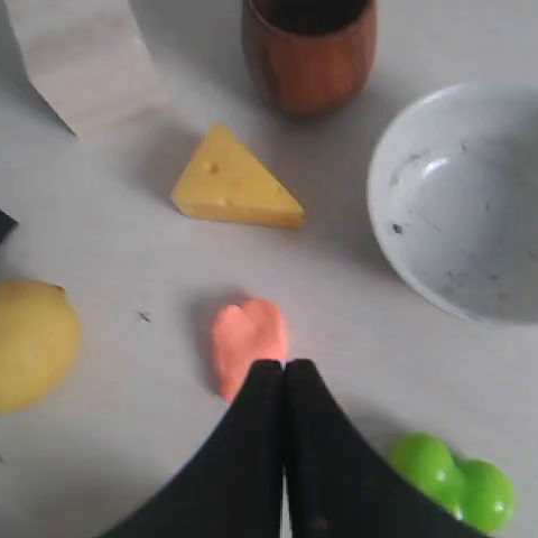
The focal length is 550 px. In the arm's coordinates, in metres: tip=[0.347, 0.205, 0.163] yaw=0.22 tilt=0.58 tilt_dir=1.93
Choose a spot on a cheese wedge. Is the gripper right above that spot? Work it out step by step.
Cheese wedge: at (224, 184)
Spot straight below the gripper: (304, 384)
Offset right in the picture ≈ -0.044 m
Offset up in the picture ≈ 0.107 m
Picture right, in the arm's axes = (cos(yaw), sin(yaw)) = (cos(0.22), sin(0.22)) = (0.976, 0.218)
Picture up, in the arm's axes = (-sin(yaw), cos(yaw)) = (-0.218, 0.976)
Move = offset right × picture right + offset up × picture up = -0.044 × (0.976, 0.218) + 0.107 × (-0.218, 0.976) = (-0.066, 0.095) m
New position = tip + move = (0.347, 0.205) + (-0.066, 0.095) = (0.281, 0.300) m
Length of the move = √((-0.066)² + 0.095²) = 0.116 m
Lined up (within 0.02 m)? 0.116 ≥ 0.02, so no
